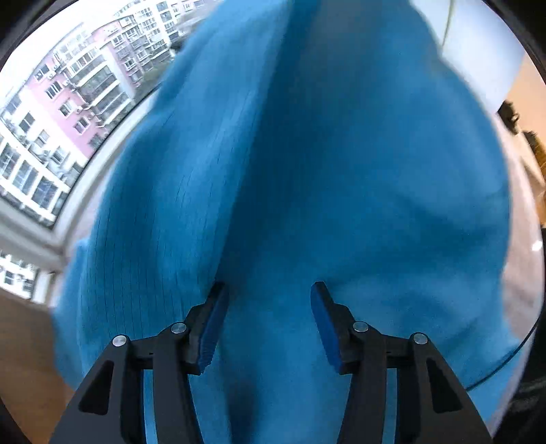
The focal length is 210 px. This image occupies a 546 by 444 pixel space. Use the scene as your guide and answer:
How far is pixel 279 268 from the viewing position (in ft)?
0.432

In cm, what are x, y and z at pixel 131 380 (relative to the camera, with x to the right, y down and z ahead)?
(-5.1, 5.4, 4.8)

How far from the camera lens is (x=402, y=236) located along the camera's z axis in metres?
0.126

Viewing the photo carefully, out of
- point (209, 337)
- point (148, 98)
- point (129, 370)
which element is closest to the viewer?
point (129, 370)

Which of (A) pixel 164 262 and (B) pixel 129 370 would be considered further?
(A) pixel 164 262

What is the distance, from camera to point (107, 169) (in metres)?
0.208

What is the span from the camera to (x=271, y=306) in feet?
0.416

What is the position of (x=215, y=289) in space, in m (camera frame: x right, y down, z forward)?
(-0.031, 0.033, 0.111)

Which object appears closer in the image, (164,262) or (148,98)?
(164,262)

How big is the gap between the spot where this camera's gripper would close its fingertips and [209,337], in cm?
5.9

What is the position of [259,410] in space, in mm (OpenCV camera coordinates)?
(-7, 115, 97)

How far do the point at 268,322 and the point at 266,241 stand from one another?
0.170 feet

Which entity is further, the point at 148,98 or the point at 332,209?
the point at 148,98

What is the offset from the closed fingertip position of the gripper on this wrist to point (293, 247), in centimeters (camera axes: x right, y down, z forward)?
(1.5, -2.4, 0.2)

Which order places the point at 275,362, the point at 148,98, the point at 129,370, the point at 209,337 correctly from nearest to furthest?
the point at 129,370, the point at 209,337, the point at 275,362, the point at 148,98

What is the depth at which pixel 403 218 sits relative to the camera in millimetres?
125

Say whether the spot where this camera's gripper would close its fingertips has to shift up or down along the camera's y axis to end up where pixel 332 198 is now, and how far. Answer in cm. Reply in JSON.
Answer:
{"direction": "up", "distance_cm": 5.5}

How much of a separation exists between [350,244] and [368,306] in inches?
1.69

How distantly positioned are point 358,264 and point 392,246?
0.093ft

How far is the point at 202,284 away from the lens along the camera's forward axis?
0.383 ft

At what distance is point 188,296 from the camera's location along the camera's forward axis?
0.383 ft

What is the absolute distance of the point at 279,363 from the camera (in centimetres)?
11.3

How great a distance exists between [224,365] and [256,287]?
0.056 m

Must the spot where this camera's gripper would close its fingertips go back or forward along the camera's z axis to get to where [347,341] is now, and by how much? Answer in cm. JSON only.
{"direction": "back", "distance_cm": 6.0}

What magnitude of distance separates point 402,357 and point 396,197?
0.104 m

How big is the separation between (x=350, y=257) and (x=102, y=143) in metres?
0.337

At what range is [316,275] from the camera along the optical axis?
13.0cm
